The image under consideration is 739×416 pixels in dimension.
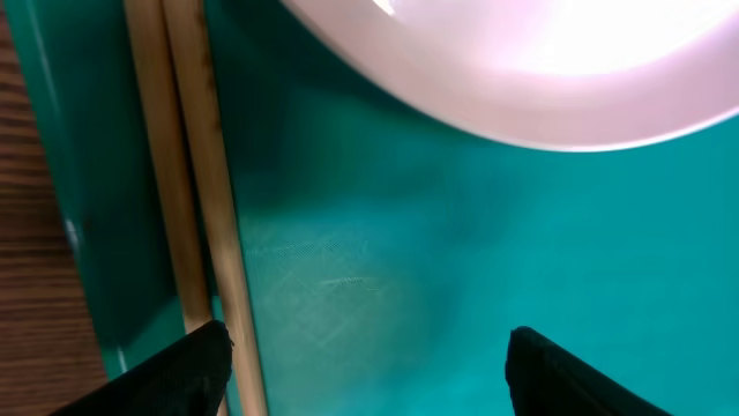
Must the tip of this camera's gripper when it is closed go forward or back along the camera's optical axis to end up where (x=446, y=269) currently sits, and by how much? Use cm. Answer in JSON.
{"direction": "forward", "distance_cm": 2.5}

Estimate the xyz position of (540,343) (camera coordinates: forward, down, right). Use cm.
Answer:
(8.2, 2.9, 3.7)

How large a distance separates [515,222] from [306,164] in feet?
0.223

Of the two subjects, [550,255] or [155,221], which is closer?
[155,221]

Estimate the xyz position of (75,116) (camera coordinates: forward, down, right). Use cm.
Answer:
(7.7, -1.9, -6.1)

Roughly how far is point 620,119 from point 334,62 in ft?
0.232

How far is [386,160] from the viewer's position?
0.101 m

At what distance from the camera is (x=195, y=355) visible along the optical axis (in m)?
0.077

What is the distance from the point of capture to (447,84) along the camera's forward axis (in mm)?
86

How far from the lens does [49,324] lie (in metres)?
0.103

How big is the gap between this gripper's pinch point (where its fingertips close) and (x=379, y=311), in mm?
27

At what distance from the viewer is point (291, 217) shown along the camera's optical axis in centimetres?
10.2

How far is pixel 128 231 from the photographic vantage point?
0.293ft

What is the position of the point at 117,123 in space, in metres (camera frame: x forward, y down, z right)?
(0.081, -0.019, -0.055)

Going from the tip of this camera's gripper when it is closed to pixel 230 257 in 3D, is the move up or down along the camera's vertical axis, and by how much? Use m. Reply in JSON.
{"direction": "up", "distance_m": 0.021}

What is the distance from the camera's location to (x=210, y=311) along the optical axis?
10.4 centimetres

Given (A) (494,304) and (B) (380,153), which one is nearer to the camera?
(B) (380,153)

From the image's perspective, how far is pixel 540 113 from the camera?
91 millimetres

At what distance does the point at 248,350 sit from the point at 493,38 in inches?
4.25

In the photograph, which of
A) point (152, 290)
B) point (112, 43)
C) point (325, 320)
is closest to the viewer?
point (112, 43)

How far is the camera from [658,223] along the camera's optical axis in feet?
0.433

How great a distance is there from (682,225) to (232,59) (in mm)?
158

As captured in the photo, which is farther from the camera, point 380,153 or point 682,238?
point 682,238

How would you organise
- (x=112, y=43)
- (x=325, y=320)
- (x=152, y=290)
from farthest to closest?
(x=325, y=320), (x=152, y=290), (x=112, y=43)

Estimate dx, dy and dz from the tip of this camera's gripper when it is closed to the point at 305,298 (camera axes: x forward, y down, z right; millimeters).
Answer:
(19, -7, -19)

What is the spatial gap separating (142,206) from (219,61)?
0.127 feet

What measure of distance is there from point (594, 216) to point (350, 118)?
0.292 feet
